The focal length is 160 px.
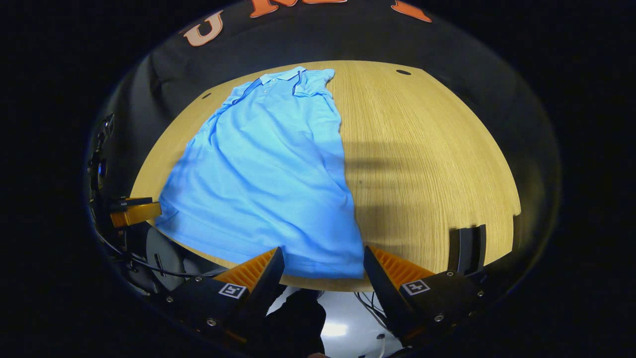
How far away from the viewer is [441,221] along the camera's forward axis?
0.455 ft

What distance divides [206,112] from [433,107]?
0.611 m

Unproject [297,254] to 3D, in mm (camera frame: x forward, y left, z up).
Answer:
(141, 21, -80)

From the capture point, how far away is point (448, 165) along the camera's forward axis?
0.171 metres

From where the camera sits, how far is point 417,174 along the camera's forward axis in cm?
17.3

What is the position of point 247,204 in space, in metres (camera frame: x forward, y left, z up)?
(0.176, 0.086, -0.029)

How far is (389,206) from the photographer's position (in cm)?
16.0

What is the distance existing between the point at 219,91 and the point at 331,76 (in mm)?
489

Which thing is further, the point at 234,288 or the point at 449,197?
the point at 449,197

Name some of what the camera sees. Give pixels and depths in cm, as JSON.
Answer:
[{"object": "hem", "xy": [328, 271], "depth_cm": 13.2}]

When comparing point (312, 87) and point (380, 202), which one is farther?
point (312, 87)

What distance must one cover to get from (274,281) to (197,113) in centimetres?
60.7

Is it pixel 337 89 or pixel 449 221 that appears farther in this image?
pixel 337 89

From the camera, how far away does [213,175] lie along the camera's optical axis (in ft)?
0.678

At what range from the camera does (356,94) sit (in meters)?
0.279

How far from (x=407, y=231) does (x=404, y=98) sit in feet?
1.001

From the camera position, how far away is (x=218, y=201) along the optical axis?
7.19 inches

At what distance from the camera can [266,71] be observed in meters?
0.479
